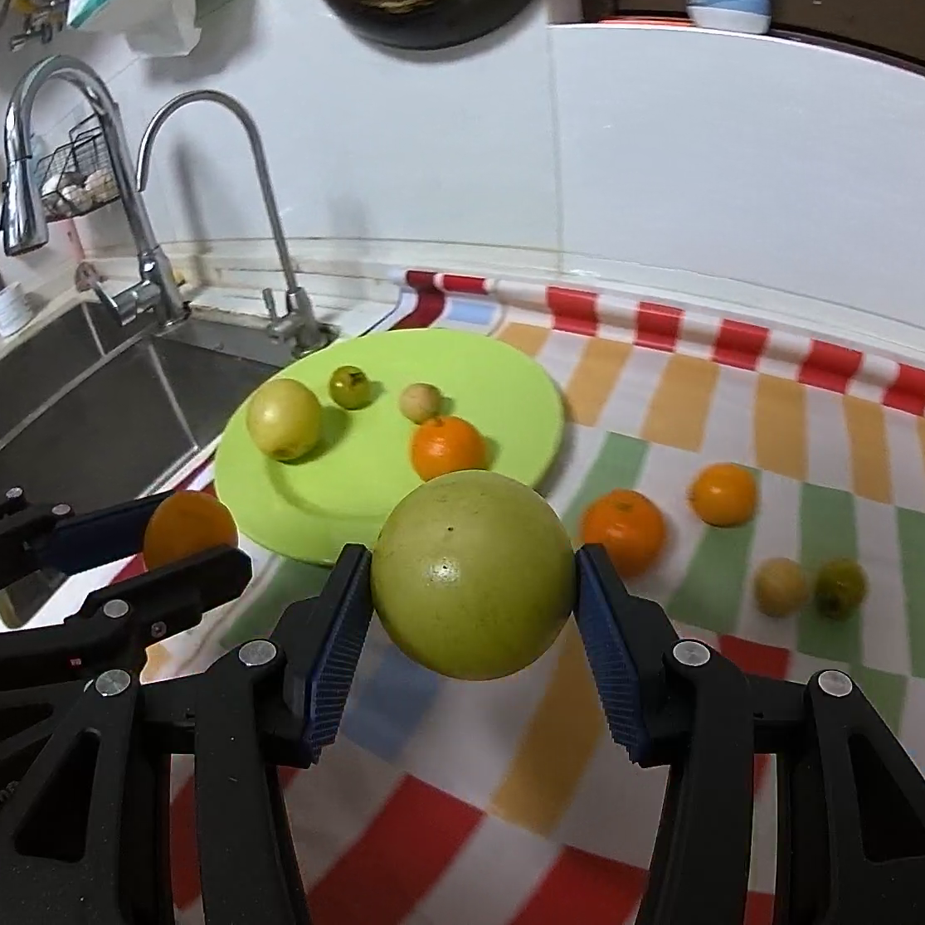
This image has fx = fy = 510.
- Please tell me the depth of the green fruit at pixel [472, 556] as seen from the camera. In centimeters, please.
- 10 centimeters.
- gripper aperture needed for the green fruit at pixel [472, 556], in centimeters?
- 5 centimeters.
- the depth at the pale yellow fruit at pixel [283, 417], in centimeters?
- 29 centimeters.
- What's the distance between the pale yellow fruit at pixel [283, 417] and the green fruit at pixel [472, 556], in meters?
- 0.22 meters.
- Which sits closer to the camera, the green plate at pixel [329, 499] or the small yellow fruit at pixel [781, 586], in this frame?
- The small yellow fruit.
